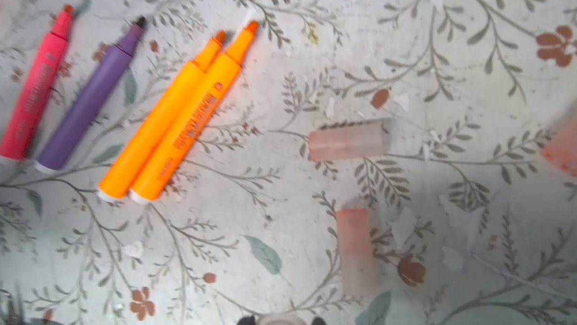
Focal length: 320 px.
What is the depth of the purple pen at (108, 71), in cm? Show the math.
True span ≈ 12.2 cm
Opposite edges: (45, 172), (143, 17)
Apparent span = √((143 − 45)² + (172 − 17)²) = 183 px
Distance = focal length × true span ÷ apparent span = 320 × 12.2 ÷ 183 = 21.3 cm
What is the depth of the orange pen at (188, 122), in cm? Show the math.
True span ≈ 12.3 cm
Opposite edges: (137, 202), (255, 21)
Apparent span = √((255 − 137)² + (202 − 21)²) = 216 px
Distance = focal length × true span ÷ apparent span = 320 × 12.3 ÷ 216 = 18.2 cm
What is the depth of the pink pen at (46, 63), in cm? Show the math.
True span ≈ 12.1 cm
Opposite edges: (6, 162), (71, 6)
Apparent span = √((71 − 6)² + (162 − 6)²) = 169 px
Distance = focal length × true span ÷ apparent span = 320 × 12.1 ÷ 169 = 22.9 cm
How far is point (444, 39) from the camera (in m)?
0.160
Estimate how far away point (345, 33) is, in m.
0.178
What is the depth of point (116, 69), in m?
0.220
